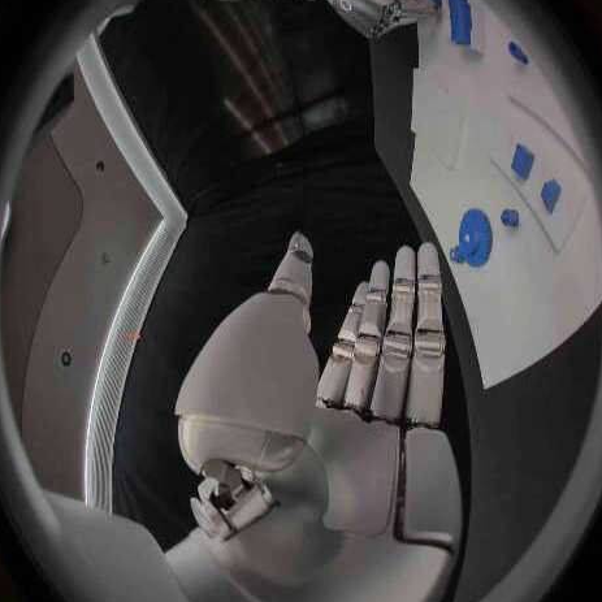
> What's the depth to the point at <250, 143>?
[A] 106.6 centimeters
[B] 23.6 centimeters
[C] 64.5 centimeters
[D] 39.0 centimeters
A
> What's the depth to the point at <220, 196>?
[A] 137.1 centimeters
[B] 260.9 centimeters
A
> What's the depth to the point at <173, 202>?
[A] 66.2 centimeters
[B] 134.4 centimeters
B
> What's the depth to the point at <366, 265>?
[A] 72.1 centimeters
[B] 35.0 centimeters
A
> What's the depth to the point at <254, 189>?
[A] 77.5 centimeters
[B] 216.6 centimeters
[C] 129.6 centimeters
C
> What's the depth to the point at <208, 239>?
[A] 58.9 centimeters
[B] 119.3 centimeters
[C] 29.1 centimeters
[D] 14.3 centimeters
B
